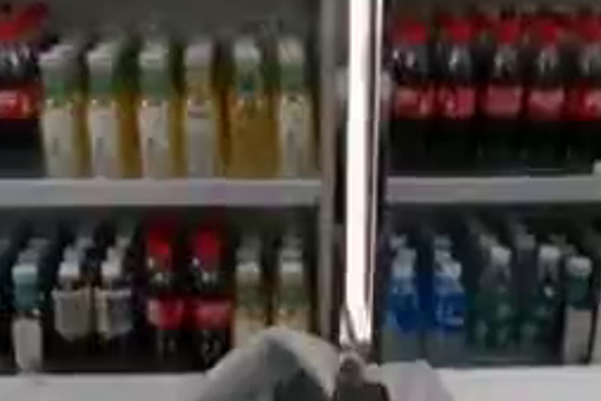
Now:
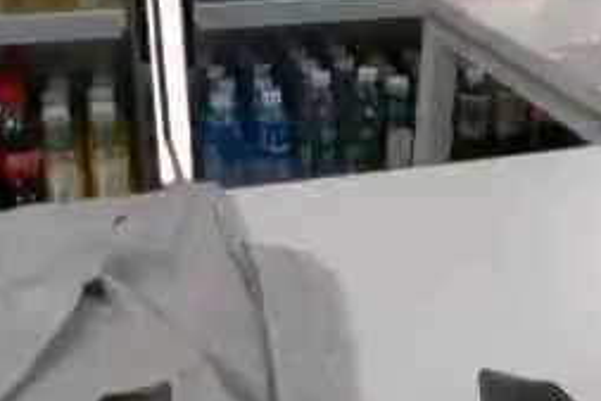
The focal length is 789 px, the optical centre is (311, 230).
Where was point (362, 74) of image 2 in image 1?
[543, 254]
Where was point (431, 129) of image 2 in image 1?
out of view
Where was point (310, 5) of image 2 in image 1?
[496, 186]
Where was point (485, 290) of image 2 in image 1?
out of view
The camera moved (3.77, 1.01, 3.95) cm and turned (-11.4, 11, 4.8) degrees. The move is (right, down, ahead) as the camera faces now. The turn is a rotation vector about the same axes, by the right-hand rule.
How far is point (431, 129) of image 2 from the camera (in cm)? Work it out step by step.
In image 1: out of view, so can't triangulate
Depth by eye ~ 114.8 cm
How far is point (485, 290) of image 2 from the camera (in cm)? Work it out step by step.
In image 1: out of view, so can't triangulate
Depth by eye ~ 39.5 cm
